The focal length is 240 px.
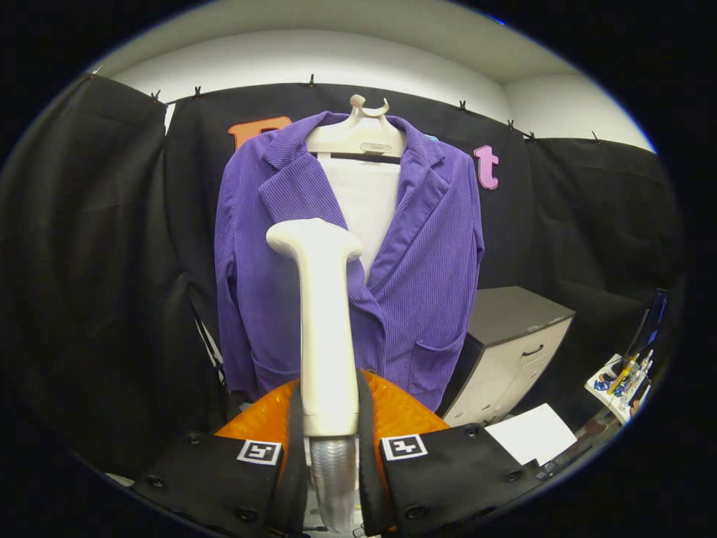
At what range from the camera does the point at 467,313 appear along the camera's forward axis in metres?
0.416

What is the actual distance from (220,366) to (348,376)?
138.2cm

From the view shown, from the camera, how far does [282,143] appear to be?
28.7cm

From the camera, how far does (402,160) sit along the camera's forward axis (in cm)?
35.1

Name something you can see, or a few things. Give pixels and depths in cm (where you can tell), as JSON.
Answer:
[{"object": "pale hanger", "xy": [358, 134]}, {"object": "garment steamer", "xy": [323, 329], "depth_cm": 12.5}, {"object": "white panel", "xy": [367, 197], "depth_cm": 34.8}, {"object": "grey cabinet", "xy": [514, 344], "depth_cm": 50.4}, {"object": "jacket", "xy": [423, 262], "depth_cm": 37.8}]

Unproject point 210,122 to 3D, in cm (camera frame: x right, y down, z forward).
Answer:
(-61.7, -75.7, 73.0)

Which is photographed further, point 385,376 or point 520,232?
point 520,232

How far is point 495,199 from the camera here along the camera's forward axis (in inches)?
46.38

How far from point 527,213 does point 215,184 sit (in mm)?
1729

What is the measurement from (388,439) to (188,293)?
3.886ft

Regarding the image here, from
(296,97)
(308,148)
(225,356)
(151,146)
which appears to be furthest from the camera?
(296,97)

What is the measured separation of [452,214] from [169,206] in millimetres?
1006

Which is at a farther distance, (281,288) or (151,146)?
(151,146)

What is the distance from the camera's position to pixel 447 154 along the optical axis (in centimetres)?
38.5

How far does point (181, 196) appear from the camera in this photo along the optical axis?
77.6 centimetres

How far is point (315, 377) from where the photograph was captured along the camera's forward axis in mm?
108

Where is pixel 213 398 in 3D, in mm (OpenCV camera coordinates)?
(-822, 863, 1038)

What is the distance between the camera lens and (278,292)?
32.5 cm
